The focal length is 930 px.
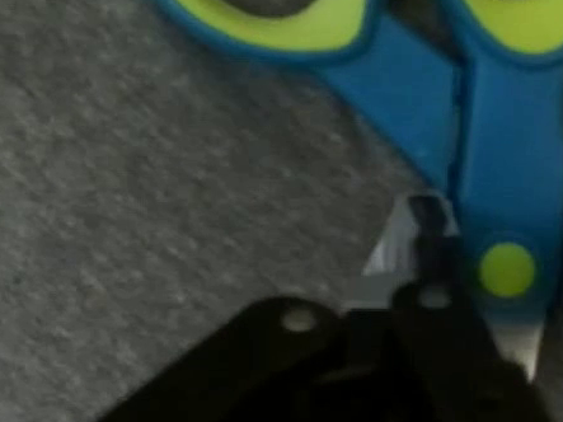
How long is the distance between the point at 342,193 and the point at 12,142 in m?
0.063

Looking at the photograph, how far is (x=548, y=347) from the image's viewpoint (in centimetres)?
17.6

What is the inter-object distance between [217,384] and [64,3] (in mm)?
94

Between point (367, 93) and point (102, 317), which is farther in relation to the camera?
point (102, 317)

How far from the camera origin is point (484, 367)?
103mm

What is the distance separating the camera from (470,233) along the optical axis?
6.35 inches

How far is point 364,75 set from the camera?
16.2cm

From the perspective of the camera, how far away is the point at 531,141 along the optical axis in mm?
158

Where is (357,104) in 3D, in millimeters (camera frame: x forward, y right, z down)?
(163, 14, -19)

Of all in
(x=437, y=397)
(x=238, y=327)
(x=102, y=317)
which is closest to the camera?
(x=437, y=397)

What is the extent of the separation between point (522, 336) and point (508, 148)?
0.035 metres

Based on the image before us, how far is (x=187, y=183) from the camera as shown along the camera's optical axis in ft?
0.583

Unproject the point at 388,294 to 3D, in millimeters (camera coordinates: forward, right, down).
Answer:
(138, 16, 12)

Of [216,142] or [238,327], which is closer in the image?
[238,327]

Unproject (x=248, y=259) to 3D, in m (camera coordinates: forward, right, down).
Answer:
(0.179, -0.006, 0.009)

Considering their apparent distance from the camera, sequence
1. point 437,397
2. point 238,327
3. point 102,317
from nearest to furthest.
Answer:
point 437,397 → point 238,327 → point 102,317

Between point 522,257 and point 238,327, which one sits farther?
point 522,257

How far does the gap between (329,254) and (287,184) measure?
1.6 cm

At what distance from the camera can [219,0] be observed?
0.549 feet

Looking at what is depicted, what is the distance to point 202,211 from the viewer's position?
17.8 cm

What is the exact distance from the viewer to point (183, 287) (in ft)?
0.595

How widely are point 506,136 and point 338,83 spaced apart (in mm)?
31

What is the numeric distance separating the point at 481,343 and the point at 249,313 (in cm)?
3.0
